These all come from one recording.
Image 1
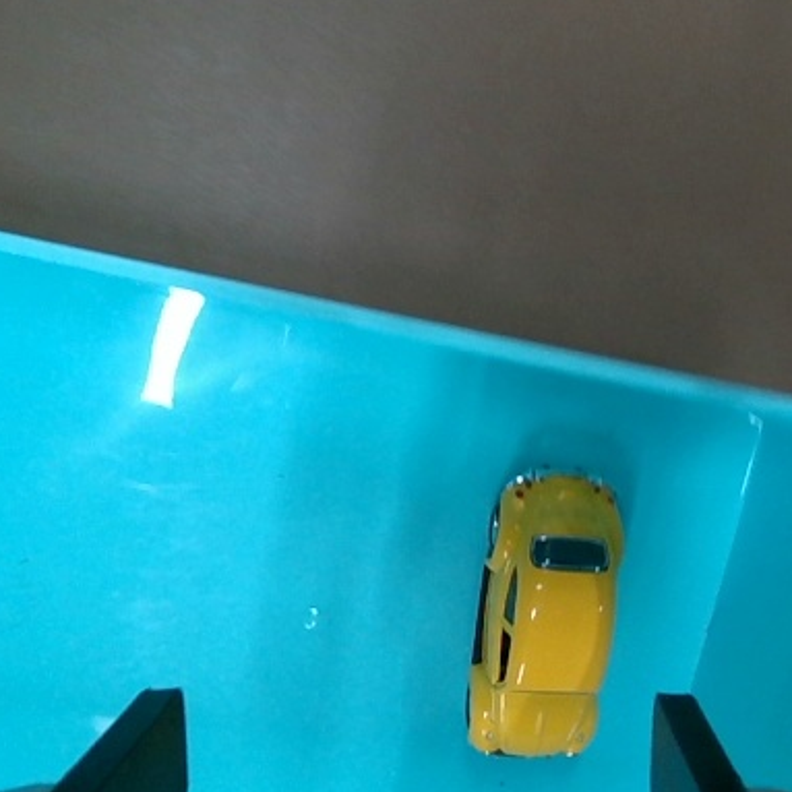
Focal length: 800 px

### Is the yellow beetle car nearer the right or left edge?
right

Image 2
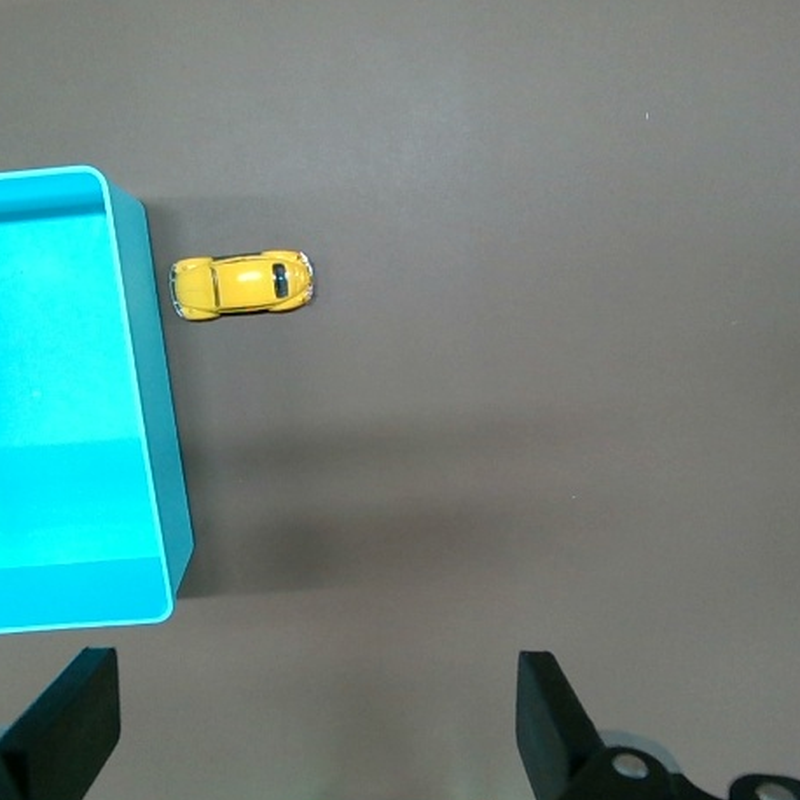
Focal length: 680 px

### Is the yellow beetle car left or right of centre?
left

